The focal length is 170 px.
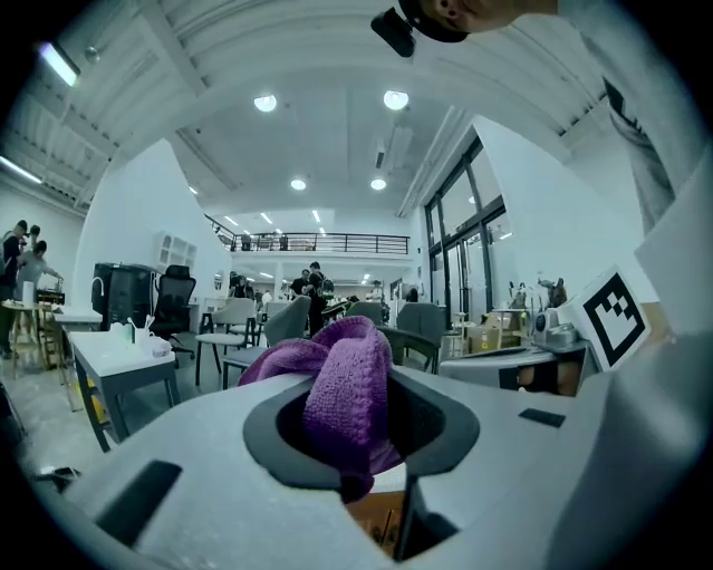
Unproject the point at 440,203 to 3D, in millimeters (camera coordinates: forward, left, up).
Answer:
(4658, -2624, 2557)

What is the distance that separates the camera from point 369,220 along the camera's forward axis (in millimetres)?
6349

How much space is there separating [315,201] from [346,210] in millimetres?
1266

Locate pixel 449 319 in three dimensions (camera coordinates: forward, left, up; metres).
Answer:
(4.262, -2.550, -0.961)

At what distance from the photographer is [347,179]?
506.6 centimetres

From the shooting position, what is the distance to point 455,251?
13.380 feet

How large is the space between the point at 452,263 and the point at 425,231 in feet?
5.83

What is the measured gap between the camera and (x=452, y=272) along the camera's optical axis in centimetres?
423.3

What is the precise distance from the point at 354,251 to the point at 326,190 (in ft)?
8.07

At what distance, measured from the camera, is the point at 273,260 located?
5818mm

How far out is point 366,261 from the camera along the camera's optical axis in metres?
6.10

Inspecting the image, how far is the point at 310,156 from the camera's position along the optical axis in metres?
4.15

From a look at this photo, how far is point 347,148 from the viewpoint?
13.012 feet

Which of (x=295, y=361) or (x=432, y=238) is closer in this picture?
(x=295, y=361)

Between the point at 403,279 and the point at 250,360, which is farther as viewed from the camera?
the point at 403,279

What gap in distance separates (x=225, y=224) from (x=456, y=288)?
27.604ft

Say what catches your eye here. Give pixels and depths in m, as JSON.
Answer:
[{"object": "cloth", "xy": [347, 385], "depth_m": 0.059}]

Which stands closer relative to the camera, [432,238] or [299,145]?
[299,145]
